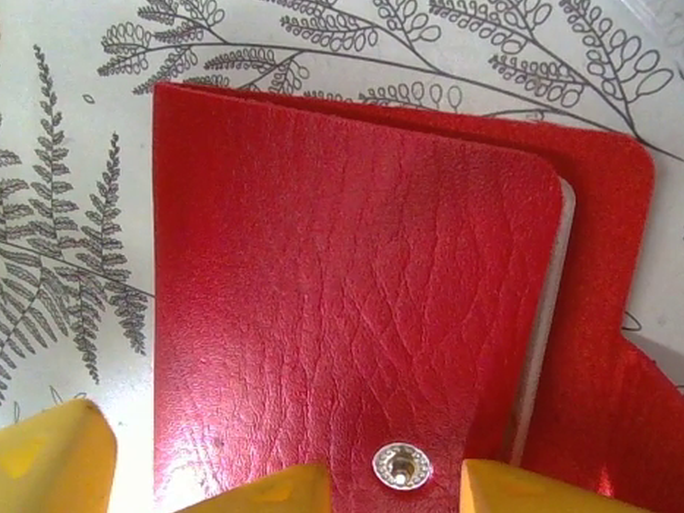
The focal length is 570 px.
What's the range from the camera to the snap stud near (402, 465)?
9.4cm
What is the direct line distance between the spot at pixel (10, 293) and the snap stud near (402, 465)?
11.6cm
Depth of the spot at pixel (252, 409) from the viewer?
10.6cm
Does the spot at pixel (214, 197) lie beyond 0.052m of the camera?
yes
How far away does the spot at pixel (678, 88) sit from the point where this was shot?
7.6cm
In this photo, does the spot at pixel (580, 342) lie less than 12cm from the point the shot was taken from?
yes
